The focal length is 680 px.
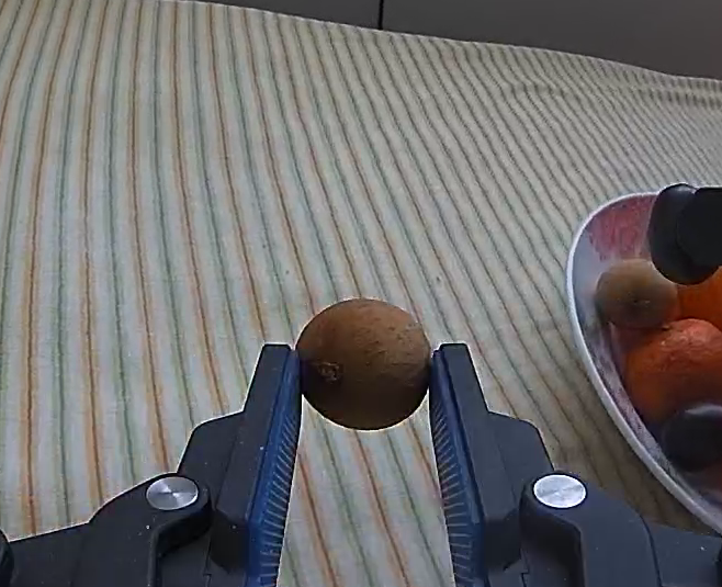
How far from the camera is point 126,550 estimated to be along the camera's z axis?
0.073m

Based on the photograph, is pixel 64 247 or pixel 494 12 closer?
pixel 64 247

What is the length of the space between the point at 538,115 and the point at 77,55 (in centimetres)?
24.1

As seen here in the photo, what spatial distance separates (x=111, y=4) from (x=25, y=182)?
0.139 meters

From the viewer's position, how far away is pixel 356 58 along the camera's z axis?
1.103 ft

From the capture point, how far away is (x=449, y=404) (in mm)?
107

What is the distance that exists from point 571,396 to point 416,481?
6.9 cm

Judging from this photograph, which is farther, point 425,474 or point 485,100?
point 485,100

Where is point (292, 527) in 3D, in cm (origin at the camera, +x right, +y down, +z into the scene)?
(-1.8, 6.3, 17.2)

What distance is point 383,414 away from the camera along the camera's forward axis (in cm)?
12.1

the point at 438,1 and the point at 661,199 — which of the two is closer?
the point at 661,199

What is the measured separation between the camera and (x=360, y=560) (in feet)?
0.558

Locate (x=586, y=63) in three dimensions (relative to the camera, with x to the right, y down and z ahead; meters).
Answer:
(0.153, -0.151, 0.415)

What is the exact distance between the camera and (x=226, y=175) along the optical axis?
0.255 meters

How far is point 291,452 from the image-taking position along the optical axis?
0.350 feet

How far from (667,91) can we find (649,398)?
0.305 meters

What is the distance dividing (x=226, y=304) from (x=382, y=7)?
0.375 meters

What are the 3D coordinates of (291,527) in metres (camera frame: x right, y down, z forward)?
(-0.018, 0.063, 0.172)

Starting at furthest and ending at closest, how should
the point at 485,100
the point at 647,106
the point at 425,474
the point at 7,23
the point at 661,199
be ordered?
the point at 647,106 > the point at 485,100 > the point at 7,23 > the point at 425,474 > the point at 661,199

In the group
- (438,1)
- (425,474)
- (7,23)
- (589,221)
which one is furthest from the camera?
(438,1)

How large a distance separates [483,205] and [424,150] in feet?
0.127

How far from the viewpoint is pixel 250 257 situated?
0.232m

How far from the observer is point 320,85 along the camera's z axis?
0.309 metres
